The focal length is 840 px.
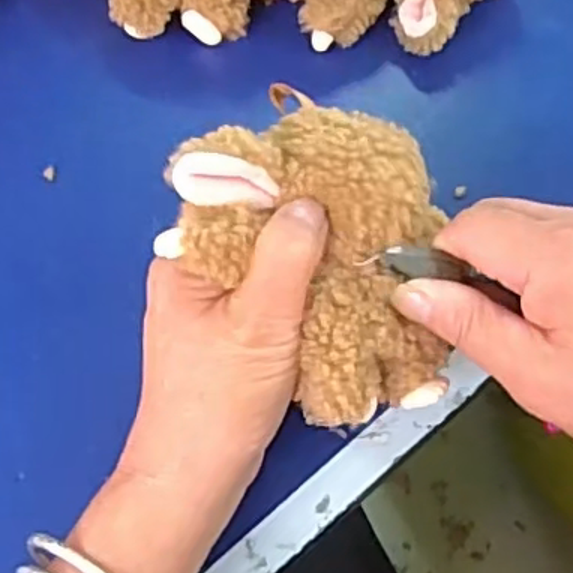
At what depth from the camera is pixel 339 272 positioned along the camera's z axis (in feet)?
1.016

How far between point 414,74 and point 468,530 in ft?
1.873

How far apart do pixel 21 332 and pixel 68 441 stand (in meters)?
0.062

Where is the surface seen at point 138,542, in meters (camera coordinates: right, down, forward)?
(-0.050, 0.088, 0.296)

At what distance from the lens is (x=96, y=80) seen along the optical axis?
1.509 feet

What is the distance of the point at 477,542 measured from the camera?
853mm

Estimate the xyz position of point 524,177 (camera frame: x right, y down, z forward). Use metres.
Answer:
(0.119, -0.054, 0.407)

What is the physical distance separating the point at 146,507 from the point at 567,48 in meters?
0.314

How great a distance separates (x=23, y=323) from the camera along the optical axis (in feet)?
1.358

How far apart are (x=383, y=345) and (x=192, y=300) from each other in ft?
0.236

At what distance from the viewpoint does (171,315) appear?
1.032 feet

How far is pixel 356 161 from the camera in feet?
0.994

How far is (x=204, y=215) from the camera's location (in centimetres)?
29.7

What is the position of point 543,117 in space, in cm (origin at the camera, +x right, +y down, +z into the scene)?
(13.3, -8.7, 42.0)

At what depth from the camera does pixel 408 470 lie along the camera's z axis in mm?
876

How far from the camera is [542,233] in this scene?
278 millimetres
